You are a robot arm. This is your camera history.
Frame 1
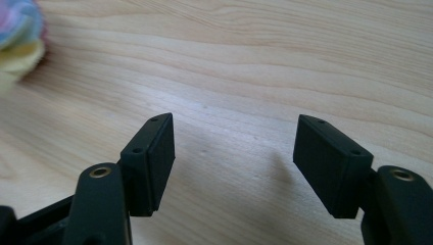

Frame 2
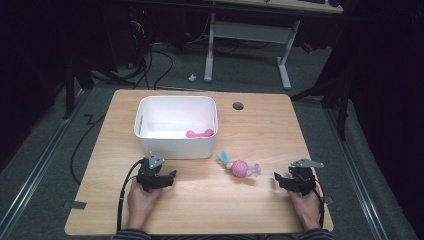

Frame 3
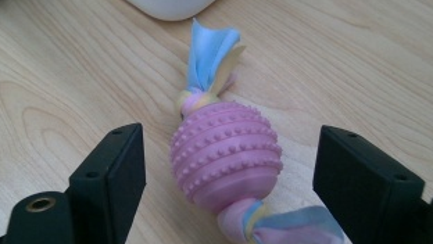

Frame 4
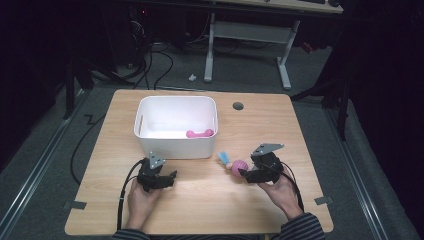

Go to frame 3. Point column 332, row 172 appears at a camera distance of 97 mm.
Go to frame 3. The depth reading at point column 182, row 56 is 218 mm.
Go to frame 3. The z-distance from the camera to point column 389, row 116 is 207 mm.
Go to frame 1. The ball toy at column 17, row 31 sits 114 mm from the camera.
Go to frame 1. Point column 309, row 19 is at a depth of 158 mm.
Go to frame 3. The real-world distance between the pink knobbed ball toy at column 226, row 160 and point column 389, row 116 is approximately 137 mm.
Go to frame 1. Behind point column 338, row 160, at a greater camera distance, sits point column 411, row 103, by 61 mm.
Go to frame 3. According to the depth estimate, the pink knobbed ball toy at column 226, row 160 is 130 mm from the camera.
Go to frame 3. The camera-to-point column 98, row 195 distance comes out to 62 mm.
